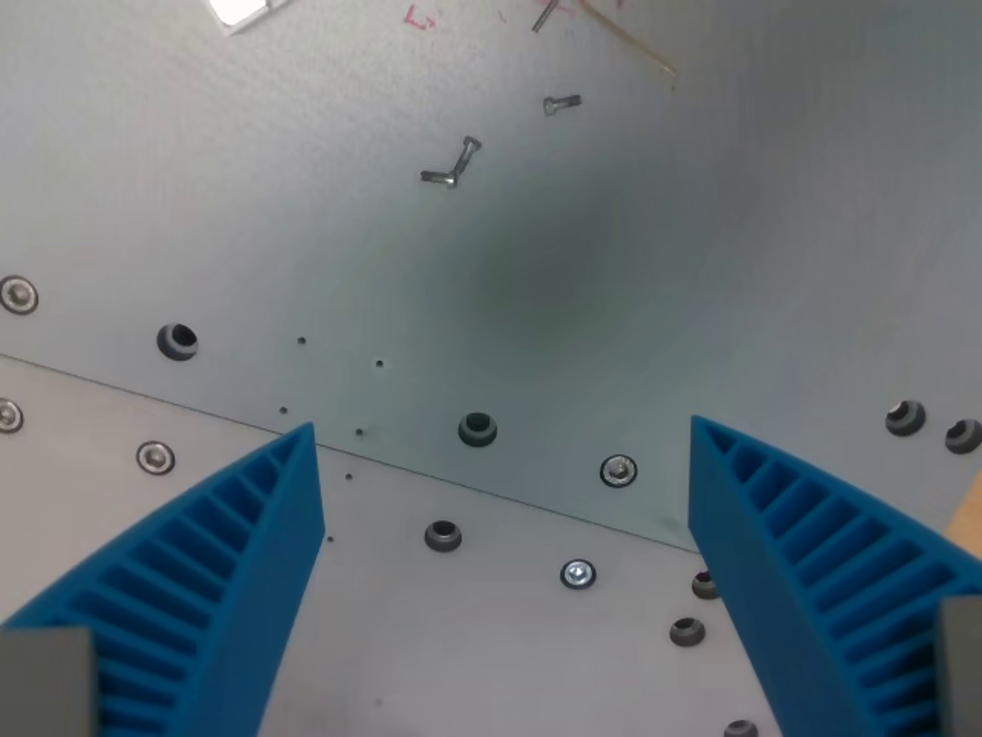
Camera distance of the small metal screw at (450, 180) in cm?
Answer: 38.5
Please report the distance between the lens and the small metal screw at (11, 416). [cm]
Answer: 43.0
